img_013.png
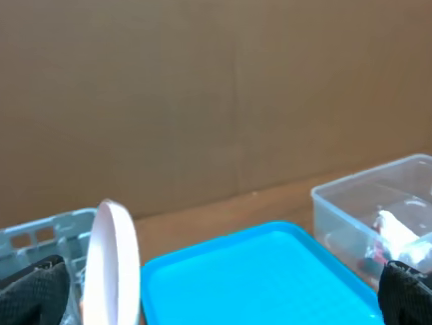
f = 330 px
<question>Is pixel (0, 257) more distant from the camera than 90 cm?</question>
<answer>Nope.</answer>
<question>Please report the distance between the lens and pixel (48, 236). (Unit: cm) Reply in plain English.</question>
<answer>It's roughly 52.1 cm from the lens.</answer>
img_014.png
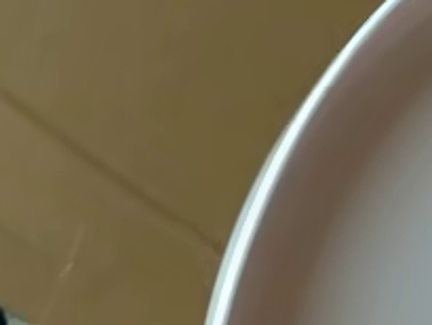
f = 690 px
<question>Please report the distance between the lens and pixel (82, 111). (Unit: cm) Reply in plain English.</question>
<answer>Close to 42.7 cm.</answer>
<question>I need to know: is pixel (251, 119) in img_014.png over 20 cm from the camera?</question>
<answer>Yep.</answer>
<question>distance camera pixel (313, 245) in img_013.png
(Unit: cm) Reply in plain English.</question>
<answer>Roughly 54.9 cm.</answer>
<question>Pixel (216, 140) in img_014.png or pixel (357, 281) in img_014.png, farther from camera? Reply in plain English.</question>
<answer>Pixel (216, 140) in img_014.png lies farther out.</answer>
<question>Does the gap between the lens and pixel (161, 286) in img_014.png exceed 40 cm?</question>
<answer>Yep.</answer>
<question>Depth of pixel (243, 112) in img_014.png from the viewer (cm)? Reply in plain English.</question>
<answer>Roughly 44.3 cm.</answer>
